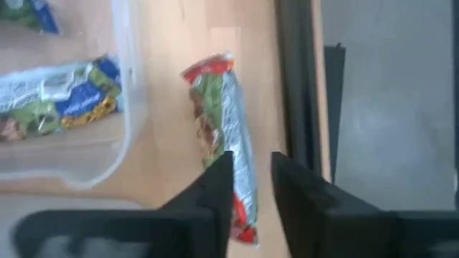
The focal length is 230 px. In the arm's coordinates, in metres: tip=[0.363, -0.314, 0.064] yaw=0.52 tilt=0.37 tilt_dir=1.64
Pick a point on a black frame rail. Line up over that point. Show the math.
Black frame rail: at (297, 85)
Going straight down, the gripper lands at: (237, 156)
Gap right in the image ≈ 0.046 m
Gap up in the image ≈ 0.046 m
Image right, in the arm's axes = (cos(yaw), sin(yaw)) = (cos(0.52), sin(0.52)) = (0.868, 0.497)
Image up, in the arm's axes = (-sin(yaw), cos(yaw)) = (-0.497, 0.868)
Move = gap right × image right + gap up × image up = 0.046 × (0.868, 0.497) + 0.046 × (-0.497, 0.868) = (0.017, 0.063) m
Goal = tip + move = (0.363, -0.314) + (0.017, 0.063) = (0.380, -0.251) m
Distance to move = √(0.017² + 0.063²) = 0.065 m
Lined up already (within 0.02 m)? 0.065 ≥ 0.02, so no
